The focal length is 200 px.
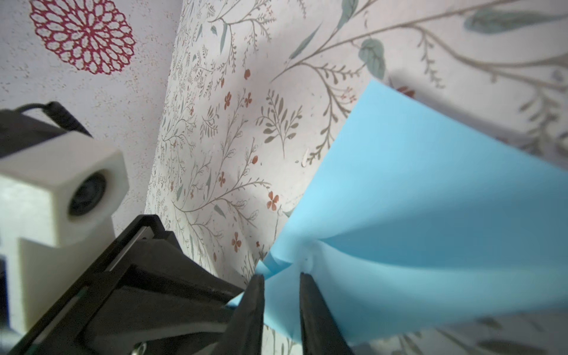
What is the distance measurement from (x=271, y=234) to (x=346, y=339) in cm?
6.5

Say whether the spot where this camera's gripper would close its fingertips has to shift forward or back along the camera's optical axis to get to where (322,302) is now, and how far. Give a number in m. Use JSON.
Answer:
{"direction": "back", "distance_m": 0.020}

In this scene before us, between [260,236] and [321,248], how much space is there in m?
0.05

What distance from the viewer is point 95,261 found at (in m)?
0.12

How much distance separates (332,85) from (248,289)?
10.2cm

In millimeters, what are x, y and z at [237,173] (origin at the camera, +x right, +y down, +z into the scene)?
(-40, 1, 175)

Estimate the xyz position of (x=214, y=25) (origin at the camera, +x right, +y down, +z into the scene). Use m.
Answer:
(-0.096, -0.193, 0.279)

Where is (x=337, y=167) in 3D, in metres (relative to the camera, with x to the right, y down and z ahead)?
(0.027, -0.002, 0.098)

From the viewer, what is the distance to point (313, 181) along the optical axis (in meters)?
0.11

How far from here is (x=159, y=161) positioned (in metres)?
0.45

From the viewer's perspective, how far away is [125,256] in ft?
0.39

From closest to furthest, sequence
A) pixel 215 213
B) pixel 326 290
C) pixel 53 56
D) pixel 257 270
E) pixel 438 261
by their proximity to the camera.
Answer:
1. pixel 438 261
2. pixel 326 290
3. pixel 257 270
4. pixel 215 213
5. pixel 53 56

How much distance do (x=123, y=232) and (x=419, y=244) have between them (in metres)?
0.17

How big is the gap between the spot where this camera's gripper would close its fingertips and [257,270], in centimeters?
4.4

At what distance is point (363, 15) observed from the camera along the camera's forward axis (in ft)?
0.33

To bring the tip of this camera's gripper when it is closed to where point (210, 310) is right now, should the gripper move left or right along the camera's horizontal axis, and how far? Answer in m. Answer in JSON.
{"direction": "left", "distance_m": 0.037}

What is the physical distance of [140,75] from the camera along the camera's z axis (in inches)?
20.61

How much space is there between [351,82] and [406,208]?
61mm

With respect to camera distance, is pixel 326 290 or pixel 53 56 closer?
pixel 326 290

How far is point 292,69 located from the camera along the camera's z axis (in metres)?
0.14

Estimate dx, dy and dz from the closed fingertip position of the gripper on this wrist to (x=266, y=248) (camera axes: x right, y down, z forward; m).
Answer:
(-0.009, -0.003, 0.038)

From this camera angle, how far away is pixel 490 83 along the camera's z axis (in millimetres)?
62

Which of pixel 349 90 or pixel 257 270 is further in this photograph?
pixel 257 270

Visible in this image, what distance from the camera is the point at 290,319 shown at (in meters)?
0.10

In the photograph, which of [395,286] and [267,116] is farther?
[267,116]

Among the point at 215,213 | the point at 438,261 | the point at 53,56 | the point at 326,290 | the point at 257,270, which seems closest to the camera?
the point at 438,261

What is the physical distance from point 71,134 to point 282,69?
0.12 m
